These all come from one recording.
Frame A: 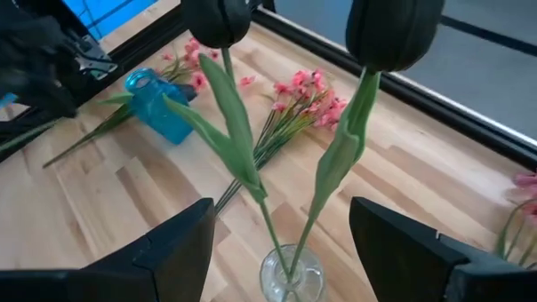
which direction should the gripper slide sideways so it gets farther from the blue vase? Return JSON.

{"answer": "right"}

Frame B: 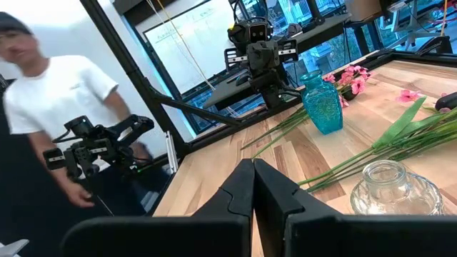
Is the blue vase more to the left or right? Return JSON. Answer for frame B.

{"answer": "right"}

